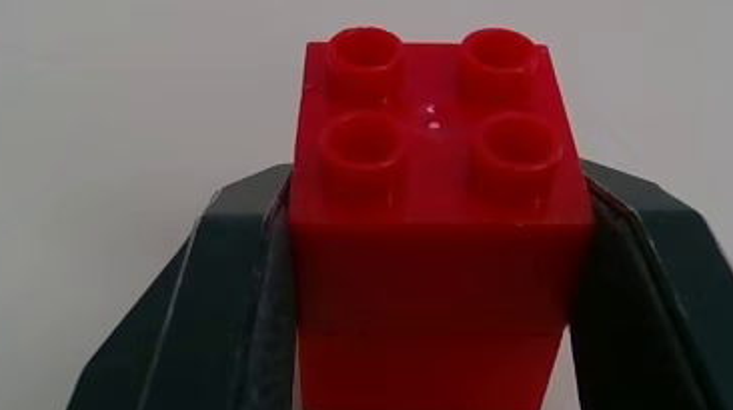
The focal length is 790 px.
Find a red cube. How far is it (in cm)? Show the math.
Location: (435, 229)
Edge pixels: (291, 224), (593, 224)
Apparent span = 593 − 291 = 302 px
Actual span ≈ 2.9 cm
Depth = focal length × actual span / apparent span = 790 × 2.9 / 302 = 7.6 cm
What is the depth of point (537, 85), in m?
0.09
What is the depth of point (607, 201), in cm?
7.8
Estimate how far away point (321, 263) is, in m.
0.08
